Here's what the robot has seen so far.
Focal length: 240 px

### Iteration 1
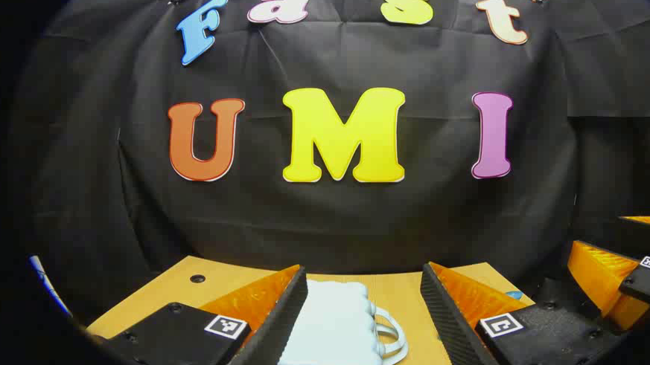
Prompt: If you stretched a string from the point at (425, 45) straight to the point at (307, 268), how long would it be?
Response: 0.845 m.


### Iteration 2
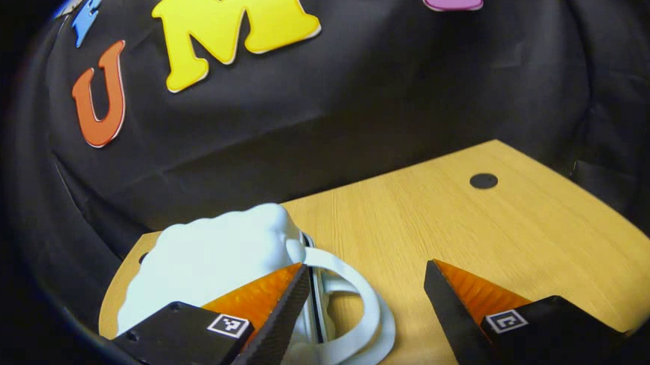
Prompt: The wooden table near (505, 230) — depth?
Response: 0.254 m.

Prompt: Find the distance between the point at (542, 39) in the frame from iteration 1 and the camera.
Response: 0.405 m.

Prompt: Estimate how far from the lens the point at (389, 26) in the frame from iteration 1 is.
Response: 0.548 m.

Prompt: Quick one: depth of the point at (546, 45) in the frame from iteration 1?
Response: 0.409 m.

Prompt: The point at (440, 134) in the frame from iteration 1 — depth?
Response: 0.559 m.

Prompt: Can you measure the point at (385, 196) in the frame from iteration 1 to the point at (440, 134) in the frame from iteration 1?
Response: 0.243 m.

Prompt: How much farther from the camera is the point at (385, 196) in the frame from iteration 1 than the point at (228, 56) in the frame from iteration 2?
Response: 0.251 m.

